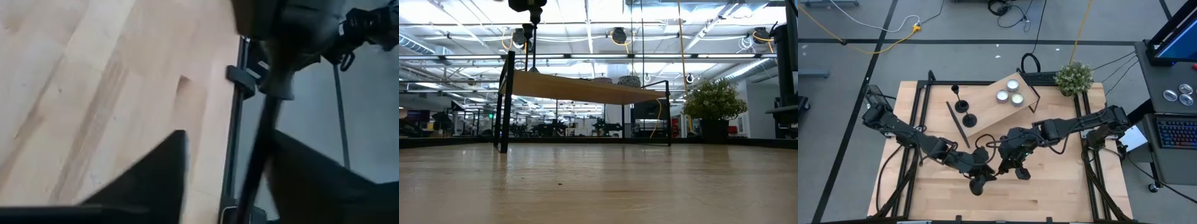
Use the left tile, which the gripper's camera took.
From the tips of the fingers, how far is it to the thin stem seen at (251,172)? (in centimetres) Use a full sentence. The thin stem seen at (251,172) is located 1.8cm from the end effector's fingertips.
